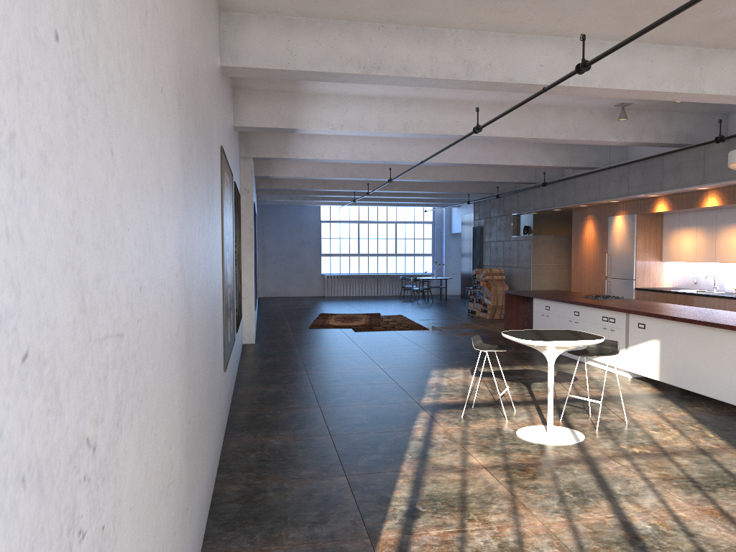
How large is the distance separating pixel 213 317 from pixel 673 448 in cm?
405

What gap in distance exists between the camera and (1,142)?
0.90 metres

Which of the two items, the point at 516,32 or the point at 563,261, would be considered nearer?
the point at 516,32

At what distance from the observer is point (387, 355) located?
10615 millimetres

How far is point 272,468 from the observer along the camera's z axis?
5.03m

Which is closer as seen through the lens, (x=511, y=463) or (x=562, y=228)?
(x=511, y=463)

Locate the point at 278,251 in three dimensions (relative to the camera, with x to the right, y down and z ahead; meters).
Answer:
(-4.54, -1.48, 24.78)

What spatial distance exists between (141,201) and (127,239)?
26 cm

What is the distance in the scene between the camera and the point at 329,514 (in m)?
4.15

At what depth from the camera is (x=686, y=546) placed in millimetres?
3698

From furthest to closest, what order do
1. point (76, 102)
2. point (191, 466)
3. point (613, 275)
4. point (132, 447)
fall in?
point (613, 275) → point (191, 466) → point (132, 447) → point (76, 102)

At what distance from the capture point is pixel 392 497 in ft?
14.6

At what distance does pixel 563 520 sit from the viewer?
13.3ft

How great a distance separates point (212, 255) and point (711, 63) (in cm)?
584

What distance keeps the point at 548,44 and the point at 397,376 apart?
459cm

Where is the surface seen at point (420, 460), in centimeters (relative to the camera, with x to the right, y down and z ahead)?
(21, 140, 524)

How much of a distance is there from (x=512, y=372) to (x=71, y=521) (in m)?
8.24

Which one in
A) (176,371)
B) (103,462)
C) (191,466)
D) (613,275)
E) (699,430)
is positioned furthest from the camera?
(613,275)

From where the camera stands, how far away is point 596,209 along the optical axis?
13.5 metres

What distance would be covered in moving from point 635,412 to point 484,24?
170 inches

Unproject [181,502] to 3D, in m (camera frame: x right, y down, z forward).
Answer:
(-0.94, 0.94, 2.81)

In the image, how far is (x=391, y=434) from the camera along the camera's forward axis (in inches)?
236

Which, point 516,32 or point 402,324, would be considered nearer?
point 516,32
